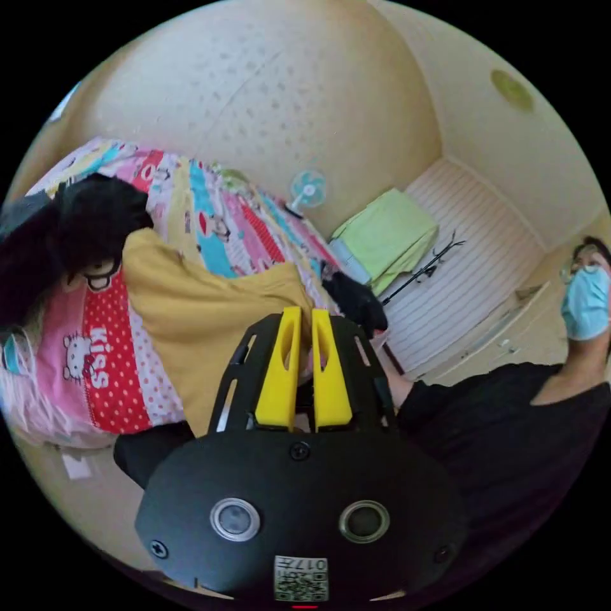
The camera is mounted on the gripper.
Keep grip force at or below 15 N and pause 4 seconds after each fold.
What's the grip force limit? 15 N.
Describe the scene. A black gripper with yellow fingers is held over a bed with a colorful cartoon-print cover, where mustard and black clothes are lying. A person in a black top and a blue face mask is at the right. A small fan and a light green cloth are farther back in the room.
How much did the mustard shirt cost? Can't tell from the photo.
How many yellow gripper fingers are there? Two.
Say whether the small fan at [308, 189] sits closer to the lens than the green cloth at [389, 235] does. Yes or no? yes
